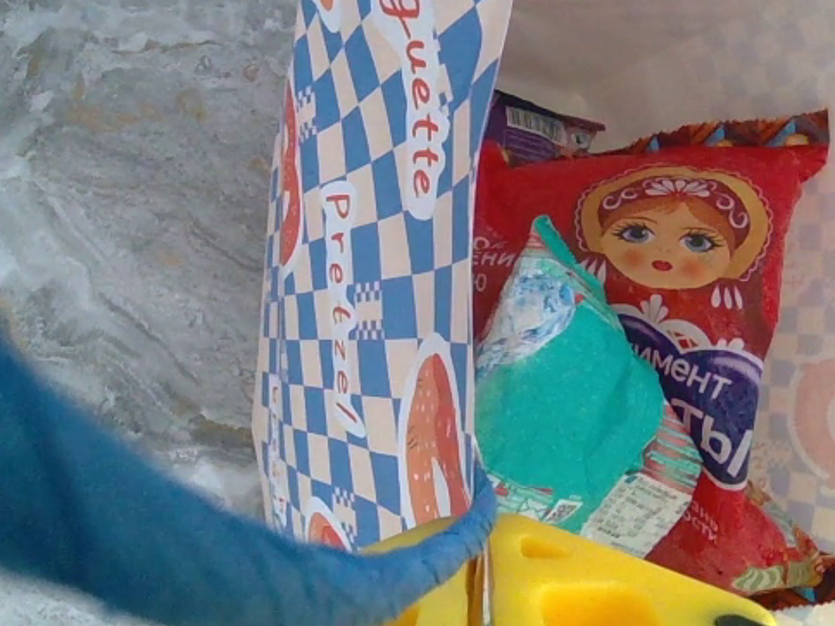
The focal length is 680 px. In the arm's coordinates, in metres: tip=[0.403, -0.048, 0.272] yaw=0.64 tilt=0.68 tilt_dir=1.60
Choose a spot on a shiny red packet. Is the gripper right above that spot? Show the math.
Shiny red packet: pixel (684, 261)
Going straight down, the gripper lands at: (385, 495)
Offset right in the picture ≈ 0.125 m
Offset up in the picture ≈ 0.061 m
Picture right, in the arm's axes = (cos(yaw), sin(yaw)) = (cos(0.64), sin(0.64)) = (0.802, 0.597)
Picture up, in the arm's axes = (-sin(yaw), cos(yaw)) = (-0.597, 0.802)
Move = offset right × picture right + offset up × picture up = 0.125 × (0.802, 0.597) + 0.061 × (-0.597, 0.802) = (0.064, 0.124) m
Target = tip + move = (0.403, -0.048) + (0.064, 0.124) = (0.467, 0.076) m
Length of the move = √(0.064² + 0.124²) = 0.140 m
Lined up (within 0.02 m)? 0.140 ≥ 0.02, so no
